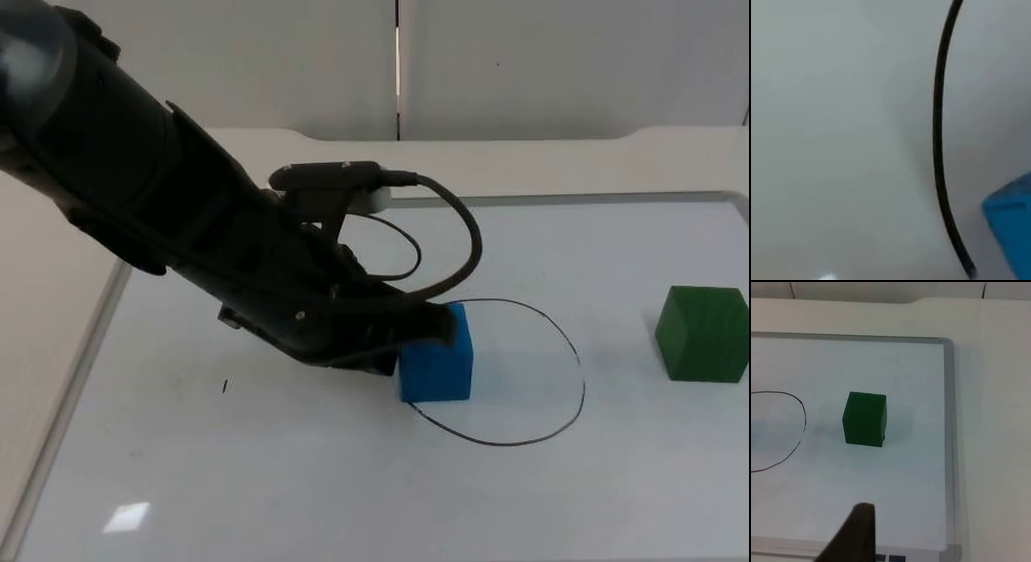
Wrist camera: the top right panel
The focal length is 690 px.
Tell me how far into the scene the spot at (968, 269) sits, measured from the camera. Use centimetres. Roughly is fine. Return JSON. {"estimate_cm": 15}
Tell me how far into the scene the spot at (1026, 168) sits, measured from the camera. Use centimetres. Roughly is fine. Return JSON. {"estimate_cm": 16}
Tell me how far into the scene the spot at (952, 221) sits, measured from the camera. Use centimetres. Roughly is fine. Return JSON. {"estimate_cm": 15}
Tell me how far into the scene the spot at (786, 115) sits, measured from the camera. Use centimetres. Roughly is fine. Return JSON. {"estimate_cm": 14}
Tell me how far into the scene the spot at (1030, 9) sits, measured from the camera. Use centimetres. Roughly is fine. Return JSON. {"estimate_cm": 17}
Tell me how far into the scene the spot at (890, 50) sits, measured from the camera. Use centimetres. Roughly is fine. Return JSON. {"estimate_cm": 15}
